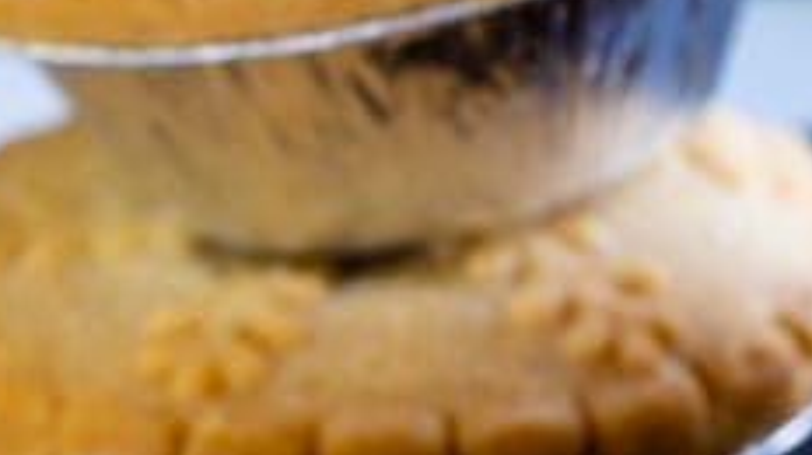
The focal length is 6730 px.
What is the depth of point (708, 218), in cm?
47.9
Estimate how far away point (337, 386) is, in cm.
45.7
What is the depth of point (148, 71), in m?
0.450
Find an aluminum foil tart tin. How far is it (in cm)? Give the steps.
Position in the image: (439, 96)
Endpoints: (131, 173), (740, 5)
Apparent size = sqrt((740 - 131)^2 + (173 - 5)^2) = 632 px
Physical size ≈ 4.3 cm
Distance from the camera = focal length * physical size / apparent size = 6730 * 4.3 / 632 = 45.8 cm
